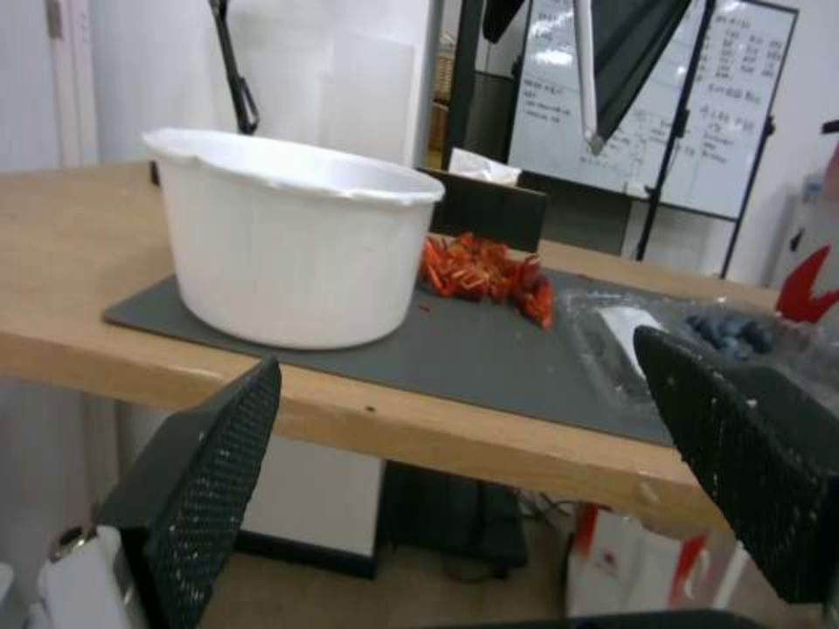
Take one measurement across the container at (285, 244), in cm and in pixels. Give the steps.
Real size ≈ 17.5 cm
Endpoints: (168, 221), (416, 270)
Size in pixels = √((416 - 168)² + (270 - 221)²) = 253 px
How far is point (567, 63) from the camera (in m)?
2.34
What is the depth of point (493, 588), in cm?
117.1
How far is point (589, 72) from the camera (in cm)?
101.8
